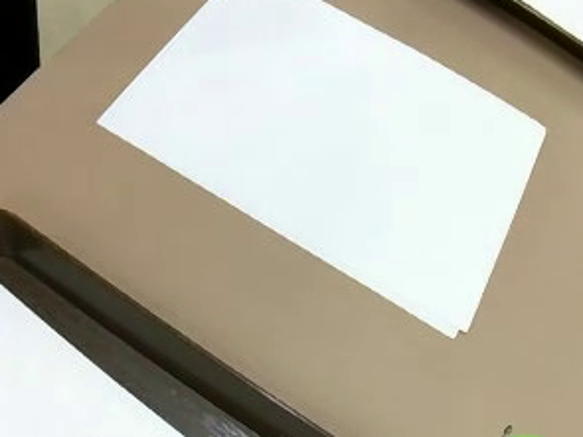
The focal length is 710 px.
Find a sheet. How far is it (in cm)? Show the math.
Position in the image: (303, 115)
Opposite edges: (175, 37), (505, 236)
Apparent span = √((505 - 175)² + (236 - 37)²) = 385 px
Actual span ≈ 29.8 cm
Distance from the camera = focal length × actual span / apparent span = 710 × 29.8 / 385 = 55.0 cm
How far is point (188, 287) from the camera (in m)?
0.461
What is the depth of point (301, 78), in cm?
54.8
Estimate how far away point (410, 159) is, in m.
0.532
